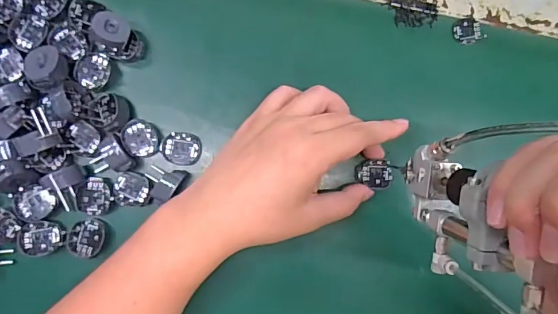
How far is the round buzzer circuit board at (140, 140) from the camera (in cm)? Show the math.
Edges: (120, 137), (160, 137)
True size ≈ 3.1 cm
Size in pixels = 160 − 120 = 40 px
Focal length ≈ 430 px
Depth = focal length × true size ÷ size in pixels = 430 × 3.1 ÷ 40 = 33.3 cm
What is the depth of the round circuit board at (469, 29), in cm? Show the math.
Edges: (452, 34), (487, 34)
True size ≈ 3.1 cm
Size in pixels = 487 − 452 = 35 px
Depth = focal length × true size ÷ size in pixels = 430 × 3.1 ÷ 35 = 38.1 cm
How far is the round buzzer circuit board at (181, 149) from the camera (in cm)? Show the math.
Edges: (161, 149), (202, 149)
True size ≈ 3.2 cm
Size in pixels = 202 − 161 = 41 px
Depth = focal length × true size ÷ size in pixels = 430 × 3.2 ÷ 41 = 33.6 cm
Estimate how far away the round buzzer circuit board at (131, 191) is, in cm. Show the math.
Edges: (113, 188), (150, 188)
True size ≈ 2.8 cm
Size in pixels = 150 − 113 = 37 px
Depth = focal length × true size ÷ size in pixels = 430 × 2.8 ÷ 37 = 32.5 cm
